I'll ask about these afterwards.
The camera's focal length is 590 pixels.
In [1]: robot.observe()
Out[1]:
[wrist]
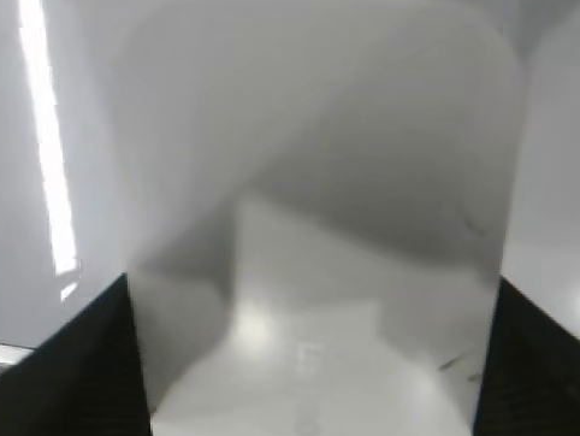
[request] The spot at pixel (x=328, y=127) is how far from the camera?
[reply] 87 mm
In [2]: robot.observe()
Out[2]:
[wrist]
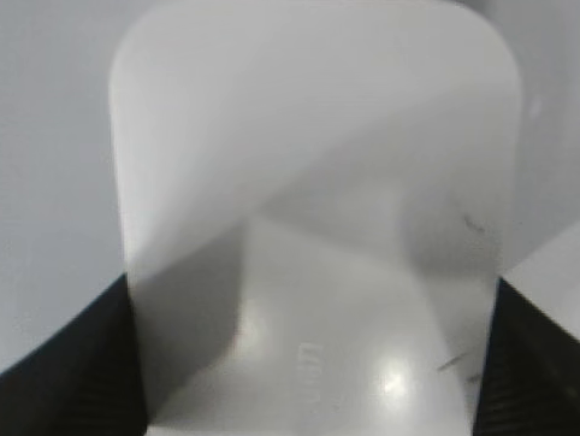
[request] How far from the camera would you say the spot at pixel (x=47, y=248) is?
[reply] 131 mm
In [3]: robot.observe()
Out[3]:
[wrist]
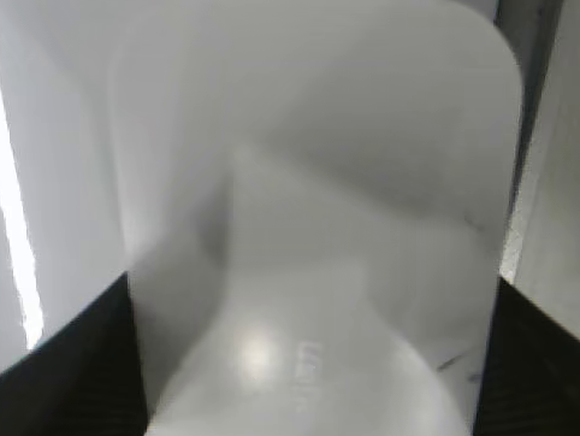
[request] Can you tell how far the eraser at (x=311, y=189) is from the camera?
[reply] 91 mm
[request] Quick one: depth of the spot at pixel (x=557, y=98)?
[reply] 139 mm
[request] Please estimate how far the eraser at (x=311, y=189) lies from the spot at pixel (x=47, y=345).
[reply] 45 mm
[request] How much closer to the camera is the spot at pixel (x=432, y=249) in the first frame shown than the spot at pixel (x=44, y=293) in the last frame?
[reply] 92 mm
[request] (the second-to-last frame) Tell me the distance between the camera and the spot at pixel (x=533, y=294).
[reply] 130 mm
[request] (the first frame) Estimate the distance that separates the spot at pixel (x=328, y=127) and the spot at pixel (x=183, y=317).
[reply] 42 mm
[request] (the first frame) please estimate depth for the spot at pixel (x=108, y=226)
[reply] 217 mm
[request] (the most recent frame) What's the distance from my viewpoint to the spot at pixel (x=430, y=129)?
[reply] 85 mm
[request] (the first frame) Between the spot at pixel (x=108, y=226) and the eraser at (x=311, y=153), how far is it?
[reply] 145 mm
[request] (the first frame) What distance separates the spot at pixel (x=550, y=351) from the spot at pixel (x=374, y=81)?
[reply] 46 mm
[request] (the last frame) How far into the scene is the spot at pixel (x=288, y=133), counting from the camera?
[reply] 88 mm
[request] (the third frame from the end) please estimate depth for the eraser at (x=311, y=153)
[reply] 89 mm
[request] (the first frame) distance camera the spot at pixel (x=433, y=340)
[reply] 102 mm
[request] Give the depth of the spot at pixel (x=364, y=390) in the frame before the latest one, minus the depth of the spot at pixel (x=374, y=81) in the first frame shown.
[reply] 22 mm
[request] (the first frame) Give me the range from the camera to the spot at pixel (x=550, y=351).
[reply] 84 mm
